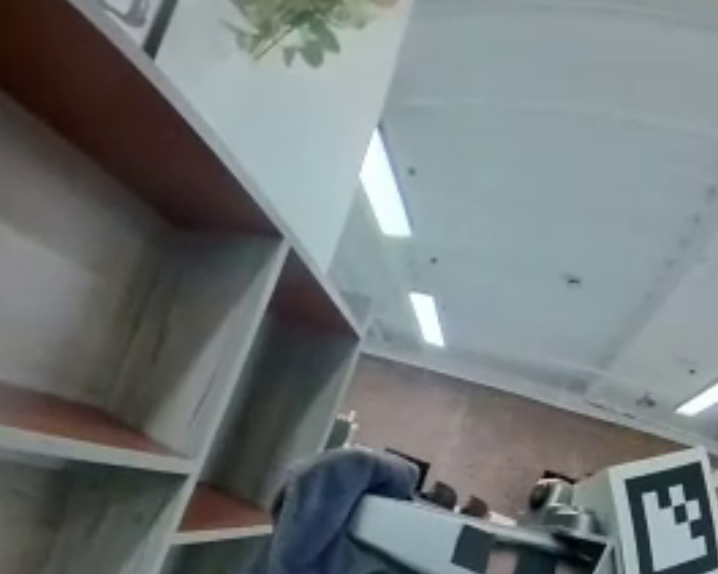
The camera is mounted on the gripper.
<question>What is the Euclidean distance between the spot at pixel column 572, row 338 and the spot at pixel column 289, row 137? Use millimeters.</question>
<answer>4333 mm.</answer>
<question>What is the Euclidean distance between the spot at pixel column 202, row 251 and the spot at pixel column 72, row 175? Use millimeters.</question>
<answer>142 mm.</answer>
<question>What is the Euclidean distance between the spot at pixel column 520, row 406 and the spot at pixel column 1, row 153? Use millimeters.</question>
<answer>5287 mm.</answer>
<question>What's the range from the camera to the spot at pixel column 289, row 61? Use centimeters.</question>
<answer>45.0 cm.</answer>
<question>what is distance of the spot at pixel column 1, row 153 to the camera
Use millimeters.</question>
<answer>227 mm.</answer>
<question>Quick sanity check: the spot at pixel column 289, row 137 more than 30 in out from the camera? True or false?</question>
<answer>False.</answer>
